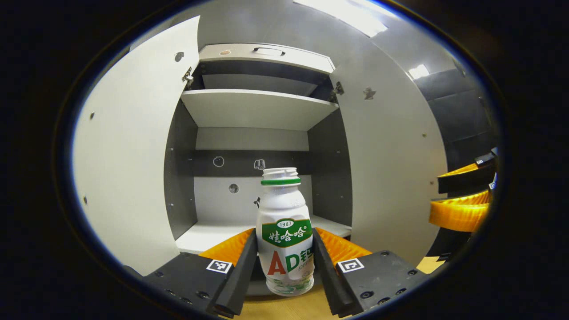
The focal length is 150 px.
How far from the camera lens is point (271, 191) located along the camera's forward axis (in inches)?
4.83

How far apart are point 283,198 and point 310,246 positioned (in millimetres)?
61

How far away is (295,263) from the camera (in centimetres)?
10.0

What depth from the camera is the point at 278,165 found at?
385 mm

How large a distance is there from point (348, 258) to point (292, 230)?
5.5cm

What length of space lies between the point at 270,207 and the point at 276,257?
56 millimetres

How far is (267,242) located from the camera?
0.11m

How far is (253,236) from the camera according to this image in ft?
0.39

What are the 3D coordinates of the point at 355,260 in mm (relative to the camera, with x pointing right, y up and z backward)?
(47, -73, -62)

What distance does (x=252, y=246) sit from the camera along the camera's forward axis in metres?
0.10

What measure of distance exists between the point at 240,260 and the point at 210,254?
0.03 m

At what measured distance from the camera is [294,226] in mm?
108

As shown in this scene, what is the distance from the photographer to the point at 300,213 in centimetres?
11.4

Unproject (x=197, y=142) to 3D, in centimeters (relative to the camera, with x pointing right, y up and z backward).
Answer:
(-23.3, 5.9, -33.4)

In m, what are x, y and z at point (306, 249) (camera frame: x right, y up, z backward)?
(0.022, -0.092, -0.107)

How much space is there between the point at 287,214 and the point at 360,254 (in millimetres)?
73

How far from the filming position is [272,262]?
103mm
